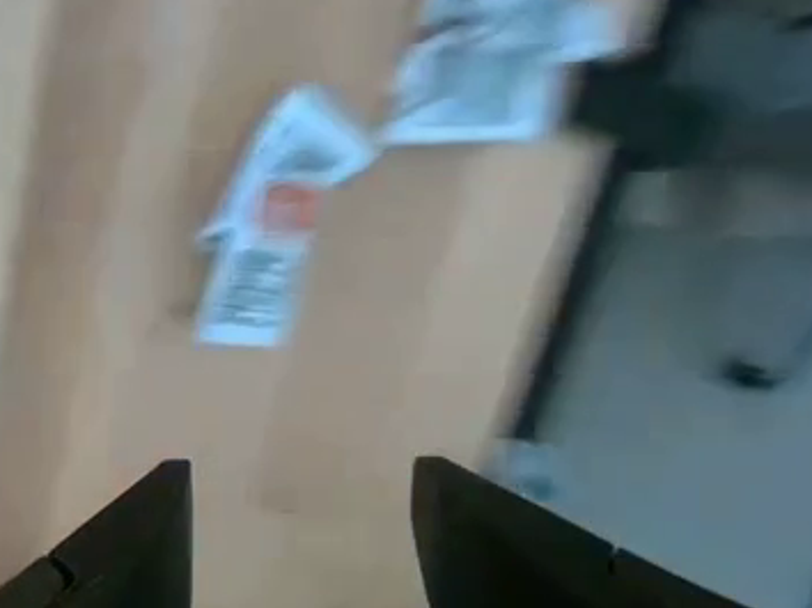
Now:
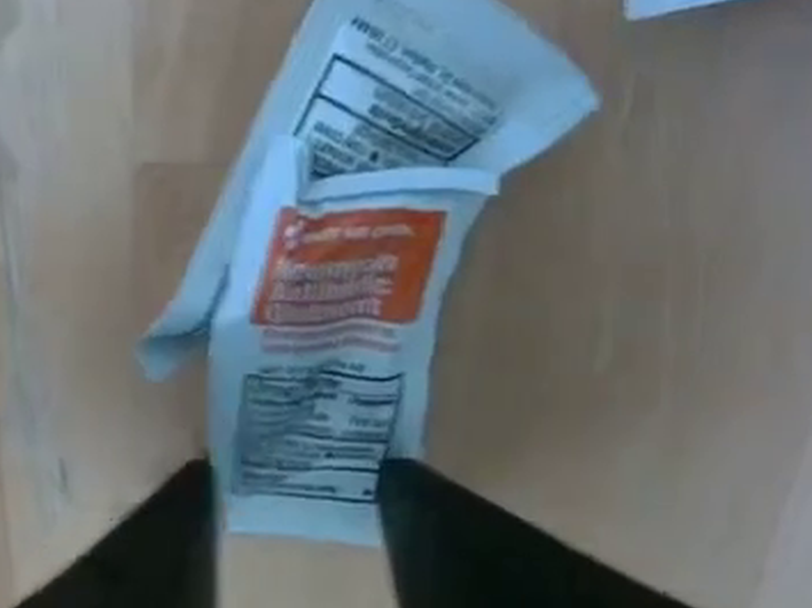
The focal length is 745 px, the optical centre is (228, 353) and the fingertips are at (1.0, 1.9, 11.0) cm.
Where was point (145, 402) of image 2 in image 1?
[180, 267]
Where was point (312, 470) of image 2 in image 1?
[248, 309]
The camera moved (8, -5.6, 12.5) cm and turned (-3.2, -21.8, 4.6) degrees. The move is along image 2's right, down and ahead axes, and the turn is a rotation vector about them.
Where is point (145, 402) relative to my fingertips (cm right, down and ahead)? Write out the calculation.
Match in image 1: (180, 267)
Lens distortion: small
Without the rotation = (180, 267) rotated by (3.2, 21.8, -4.6) degrees = (463, 211)
Shift in x = 463 − 145 = 318 px
Pixels from centre = 463 − 228 = 235 px
Depth = (focal length × move right − pixels from centre × move ahead) ÷ shift = (745 × 8 − 235 × 12.5) ÷ 318 = (5960 − 2937.5) ÷ 318 = 3022.5 ÷ 318 = 9.5 cm
Right of the camera = (x − centre x) × depth ÷ focal length = (145 − 228) × 9.5 ÷ 745 = -1.1 cm
Down from the camera = (y − centre y) × depth ÷ focal length = (402 − 353) × 9.5 ÷ 745 = 0.6 cm
From the fingertips = (right, down, depth) − fingertips = (-1.1, 0.6, 9.5) − (1.0, 1.9, 11.0) = (-2.1, -1.3, -1.5) cm
Between the fingers? maybe
